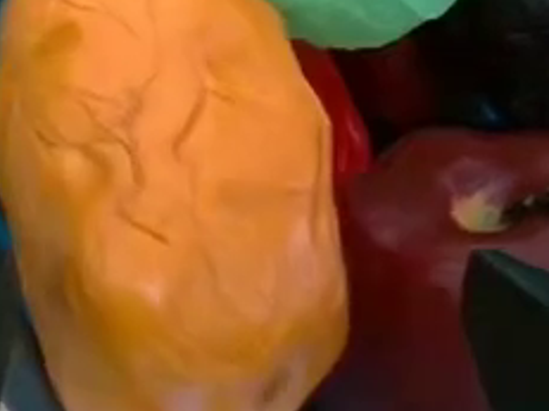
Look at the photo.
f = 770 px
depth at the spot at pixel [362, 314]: 14.0 centimeters
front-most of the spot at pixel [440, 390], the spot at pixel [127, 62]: the spot at pixel [127, 62]
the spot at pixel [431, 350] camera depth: 13.3 centimeters
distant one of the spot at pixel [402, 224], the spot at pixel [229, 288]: the spot at pixel [402, 224]
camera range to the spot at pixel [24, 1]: 11.9 centimeters
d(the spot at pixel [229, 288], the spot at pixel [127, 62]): 3.7 centimeters
